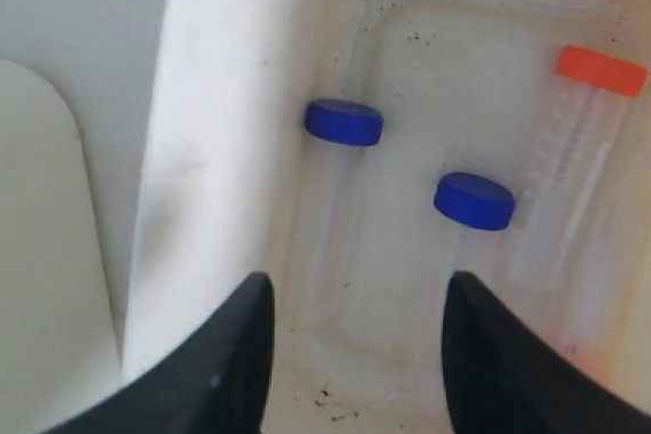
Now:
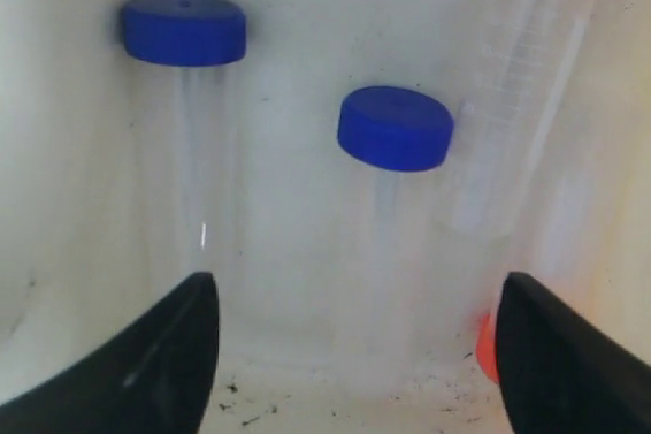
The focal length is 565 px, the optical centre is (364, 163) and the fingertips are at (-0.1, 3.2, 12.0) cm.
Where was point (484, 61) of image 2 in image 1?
[539, 163]
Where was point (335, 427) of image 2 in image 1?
out of view
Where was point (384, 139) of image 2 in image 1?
[468, 203]
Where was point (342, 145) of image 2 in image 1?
[436, 207]
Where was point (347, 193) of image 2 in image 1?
[433, 245]
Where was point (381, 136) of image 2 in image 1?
[466, 201]
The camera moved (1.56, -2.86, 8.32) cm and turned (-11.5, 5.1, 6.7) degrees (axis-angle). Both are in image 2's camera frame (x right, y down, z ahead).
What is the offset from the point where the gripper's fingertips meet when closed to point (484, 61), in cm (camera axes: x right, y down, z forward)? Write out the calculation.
Same point in image 1: (539, 163)
Lens distortion: small
With the camera's turn undone = (539, 163) rotated by (11.5, -5.1, -6.7) degrees = (481, 32)
Shift in y = 32 − 61 = -29 px
Pixels from centre = 32 − 163 = -131 px
Depth = (focal length × move down − pixels from centre × move ahead) ÷ shift = (565 × (-2.86) − (-131) × 8.32) ÷ (-29) = (-1615.9 − (-1089.92)) ÷ (-29) = -525.98 ÷ (-29) = 18.1 cm
Right of the camera = (x − centre x) × depth ÷ focal length = (484 − 364) × 18.1 ÷ 565 = 3.8 cm
Down from the camera = (y − centre y) × depth ÷ focal length = (61 − 163) × 18.1 ÷ 565 = -3.3 cm
From the fingertips = (right, down, depth) − fingertips = (3.8, -3.3, 18.1) − (-0.1, 3.2, 12.0) = (3.9, -6.5, 6.1) cm
Between the fingers? no
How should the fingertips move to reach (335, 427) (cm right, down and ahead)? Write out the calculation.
Same point in image 1: out of view, so can't triangulate
Depth ≈ 22.0 cm
Right of the camera = (x − centre x) × depth ÷ focal length = (335 − 364) × 22.0 ÷ 565 = -1.1 cm
Down from the camera = (y − centre y) × depth ÷ focal length = (427 − 163) × 22.0 ÷ 565 = 10.3 cm
From the fingertips = (right, down, depth) − fingertips = (-1.1, 10.3, 22.0) − (-0.1, 3.2, 12.0) = (-1.0, 7.1, 10.0) cm
Between the fingers? no
